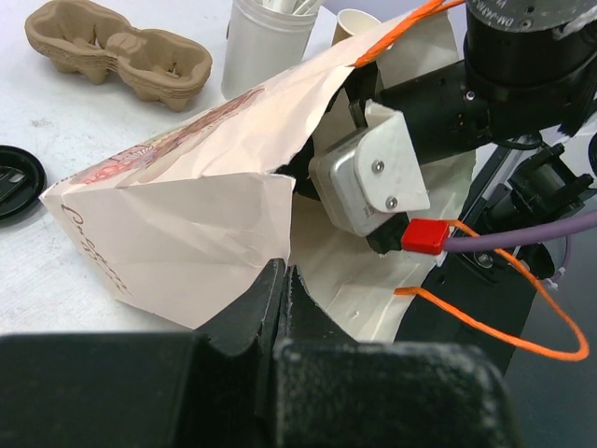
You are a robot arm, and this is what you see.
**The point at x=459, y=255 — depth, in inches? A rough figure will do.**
about 20 in

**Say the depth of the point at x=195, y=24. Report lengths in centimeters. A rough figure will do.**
about 62 cm

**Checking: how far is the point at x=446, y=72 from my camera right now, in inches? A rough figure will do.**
about 8 in

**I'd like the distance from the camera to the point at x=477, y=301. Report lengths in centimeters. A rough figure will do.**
about 47 cm

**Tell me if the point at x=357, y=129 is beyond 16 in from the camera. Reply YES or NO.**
NO

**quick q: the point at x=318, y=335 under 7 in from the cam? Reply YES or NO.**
YES

